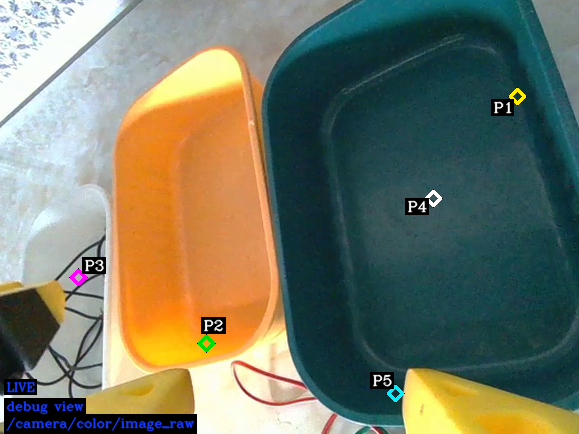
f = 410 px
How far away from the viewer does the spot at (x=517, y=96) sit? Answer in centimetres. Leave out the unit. 25
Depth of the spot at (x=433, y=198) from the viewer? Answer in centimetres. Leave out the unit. 27
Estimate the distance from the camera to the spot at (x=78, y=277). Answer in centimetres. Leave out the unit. 48
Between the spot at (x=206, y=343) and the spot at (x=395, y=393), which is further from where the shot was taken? spot at (x=206, y=343)
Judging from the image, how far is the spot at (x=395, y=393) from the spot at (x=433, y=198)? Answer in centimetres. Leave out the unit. 12
